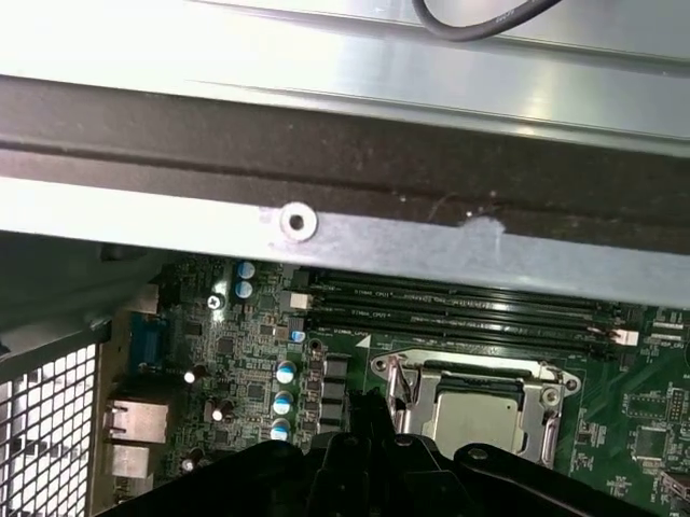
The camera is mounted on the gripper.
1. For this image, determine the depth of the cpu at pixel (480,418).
203mm, roughly.
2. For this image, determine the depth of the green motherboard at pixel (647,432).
213mm, roughly.
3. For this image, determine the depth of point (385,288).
205mm, roughly.
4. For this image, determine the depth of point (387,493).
105mm, roughly.
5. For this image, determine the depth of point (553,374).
208mm, roughly.
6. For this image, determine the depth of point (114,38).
224mm, roughly.
